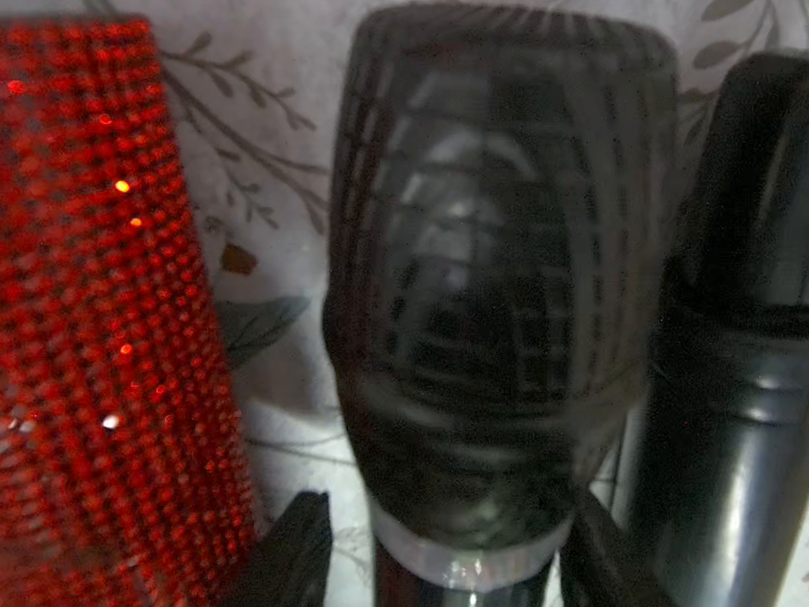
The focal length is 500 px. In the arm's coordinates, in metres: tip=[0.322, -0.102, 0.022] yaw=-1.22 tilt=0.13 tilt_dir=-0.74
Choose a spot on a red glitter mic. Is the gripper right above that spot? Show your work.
Red glitter mic: at (4, 292)
Spot straight below the gripper: (446, 434)
Gap right in the picture ≈ -0.053 m
Gap up in the picture ≈ 0.055 m
Picture right, in the arm's axes = (cos(yaw), sin(yaw)) = (cos(-1.22), sin(-1.22)) = (0.344, -0.939)
Picture up, in the arm's axes = (-sin(yaw), cos(yaw)) = (0.939, 0.344)
Move = gap right * picture right + gap up * picture up = -0.053 * (0.344, -0.939) + 0.055 * (0.939, 0.344) = (0.033, 0.069) m
New position = tip + move = (0.322, -0.102) + (0.033, 0.069) = (0.355, -0.033) m
Distance to move = sqrt(0.033^2 + 0.069^2) = 0.076 m
Lined up (within 0.02 m)? 0.076 >= 0.02, so no
